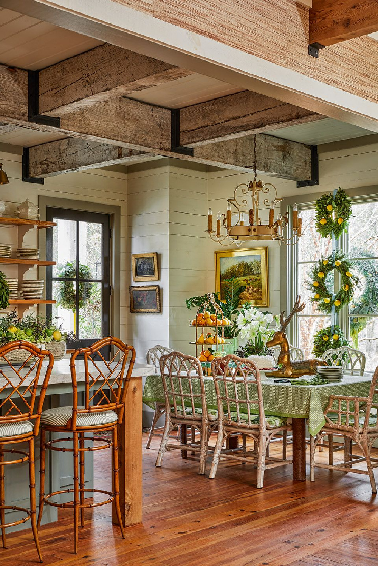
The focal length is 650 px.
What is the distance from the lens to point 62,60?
13.0 feet

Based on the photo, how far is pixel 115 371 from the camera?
3883mm

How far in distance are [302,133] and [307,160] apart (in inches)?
21.2

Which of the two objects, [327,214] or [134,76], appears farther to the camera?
[327,214]

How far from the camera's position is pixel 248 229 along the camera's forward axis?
5.11 metres

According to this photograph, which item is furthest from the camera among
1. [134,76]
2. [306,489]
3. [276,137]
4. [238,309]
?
[238,309]

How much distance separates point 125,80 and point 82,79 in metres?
0.37

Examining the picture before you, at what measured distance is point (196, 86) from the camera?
435 cm

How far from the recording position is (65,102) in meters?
3.91

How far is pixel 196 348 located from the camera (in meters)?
5.84

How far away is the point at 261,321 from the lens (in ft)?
19.2

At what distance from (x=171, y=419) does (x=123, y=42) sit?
3.81 meters

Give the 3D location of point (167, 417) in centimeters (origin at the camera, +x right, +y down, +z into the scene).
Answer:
(-18, 113, 544)

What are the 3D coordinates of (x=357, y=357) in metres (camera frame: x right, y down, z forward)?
(1.56, 0.69, 6.02)

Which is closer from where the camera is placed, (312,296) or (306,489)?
(306,489)

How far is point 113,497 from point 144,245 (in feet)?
13.2

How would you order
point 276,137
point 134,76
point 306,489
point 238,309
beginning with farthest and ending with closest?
point 238,309
point 276,137
point 306,489
point 134,76

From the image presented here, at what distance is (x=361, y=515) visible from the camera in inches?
161

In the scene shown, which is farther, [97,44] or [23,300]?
[23,300]

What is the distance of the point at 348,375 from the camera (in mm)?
6008

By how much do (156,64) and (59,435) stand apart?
2.35 m

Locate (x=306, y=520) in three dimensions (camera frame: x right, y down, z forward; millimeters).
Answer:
(722, 1459, 3990)

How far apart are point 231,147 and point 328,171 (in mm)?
1388
